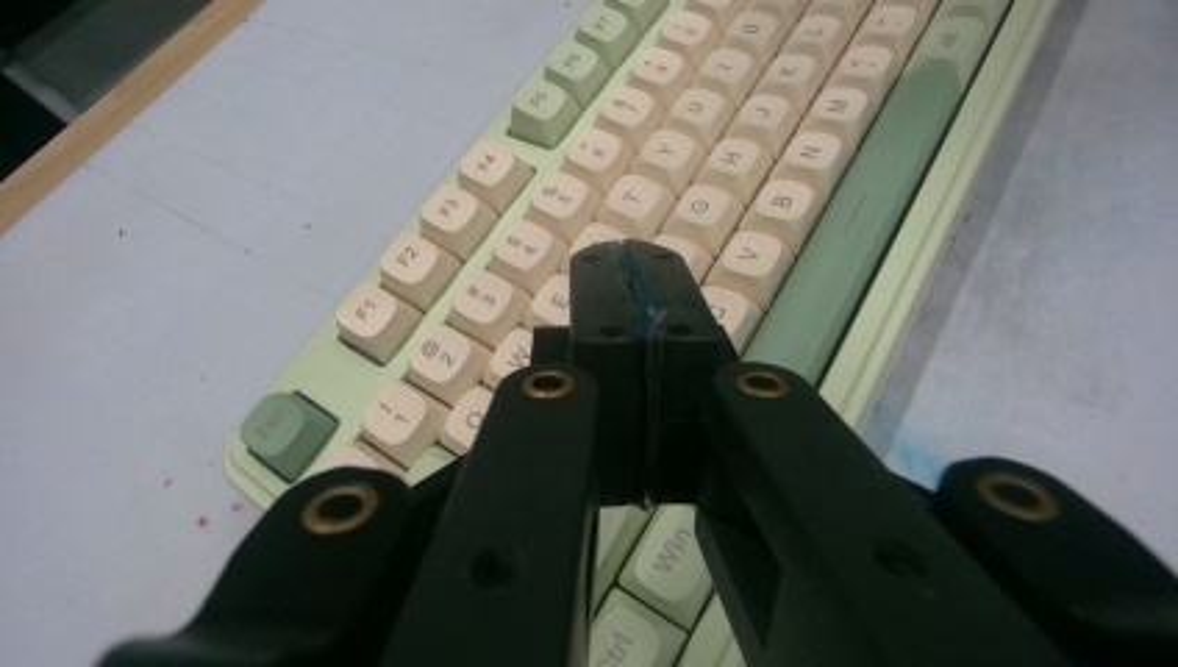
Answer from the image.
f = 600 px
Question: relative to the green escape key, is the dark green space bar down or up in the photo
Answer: up

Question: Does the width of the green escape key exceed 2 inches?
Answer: No.

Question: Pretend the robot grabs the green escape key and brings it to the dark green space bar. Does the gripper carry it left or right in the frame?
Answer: right

